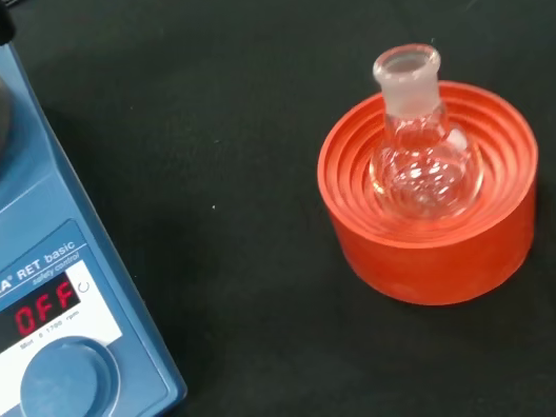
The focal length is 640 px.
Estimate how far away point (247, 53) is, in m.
0.42
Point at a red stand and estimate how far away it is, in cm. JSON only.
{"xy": [430, 226], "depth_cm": 28.1}
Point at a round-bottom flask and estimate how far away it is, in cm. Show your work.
Position in the image: (423, 156)
Endpoints: (382, 54), (440, 218)
Size in the image = √((440 − 382)² + (218 − 54)²) = 174 px
Actual size ≈ 7.6 cm
Depth = focal length × actual size / size in the image = 640 × 7.6 / 174 = 28.0 cm
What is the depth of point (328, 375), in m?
0.28
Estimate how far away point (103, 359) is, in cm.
26.7
